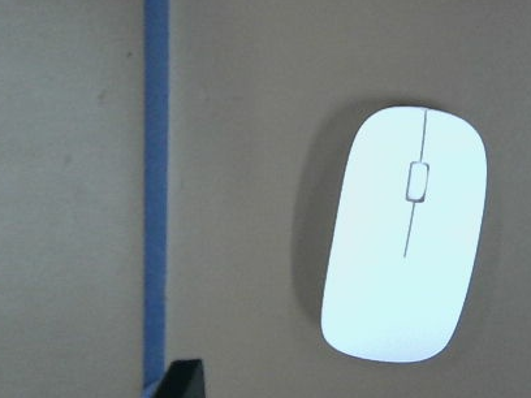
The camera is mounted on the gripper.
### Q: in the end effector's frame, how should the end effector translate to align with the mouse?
0.015 m right, 0.029 m up

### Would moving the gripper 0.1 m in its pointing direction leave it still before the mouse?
no

